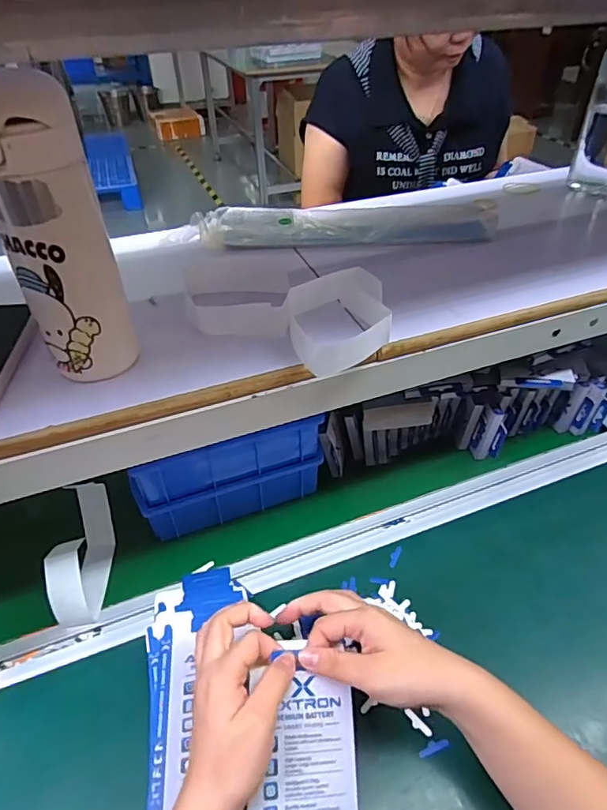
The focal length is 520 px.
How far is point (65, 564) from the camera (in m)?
0.489
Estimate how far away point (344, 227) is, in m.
0.581
